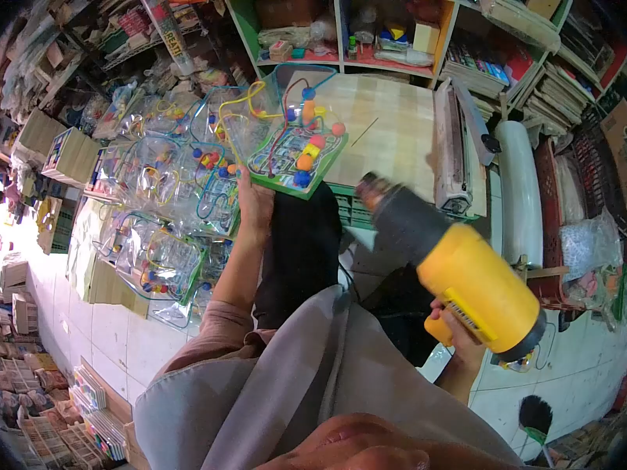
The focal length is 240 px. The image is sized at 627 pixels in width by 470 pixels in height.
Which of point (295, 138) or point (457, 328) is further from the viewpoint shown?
point (295, 138)

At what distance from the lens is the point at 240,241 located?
17.18 inches

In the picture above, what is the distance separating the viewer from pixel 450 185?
1.511 feet

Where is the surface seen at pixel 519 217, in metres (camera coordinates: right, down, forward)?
(0.589, -0.053, 0.499)

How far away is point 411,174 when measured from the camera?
0.551m

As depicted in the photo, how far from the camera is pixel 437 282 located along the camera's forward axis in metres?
0.189

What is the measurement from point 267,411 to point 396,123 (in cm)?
66.7

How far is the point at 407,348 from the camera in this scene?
442 mm

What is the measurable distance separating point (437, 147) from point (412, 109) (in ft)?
0.489

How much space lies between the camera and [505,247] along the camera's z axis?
51.8 centimetres

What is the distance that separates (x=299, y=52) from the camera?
0.619 m

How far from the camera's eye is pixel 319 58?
0.617 m

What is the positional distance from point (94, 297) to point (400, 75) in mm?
1574

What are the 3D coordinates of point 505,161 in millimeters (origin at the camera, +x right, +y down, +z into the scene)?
(607, -234, 555)

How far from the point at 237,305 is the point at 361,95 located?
646 mm

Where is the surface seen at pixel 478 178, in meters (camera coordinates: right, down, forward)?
(0.417, -0.144, 0.494)

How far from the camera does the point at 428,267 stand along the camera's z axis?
0.637 ft

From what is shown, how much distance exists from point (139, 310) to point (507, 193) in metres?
1.547

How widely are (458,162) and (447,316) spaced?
39.8cm
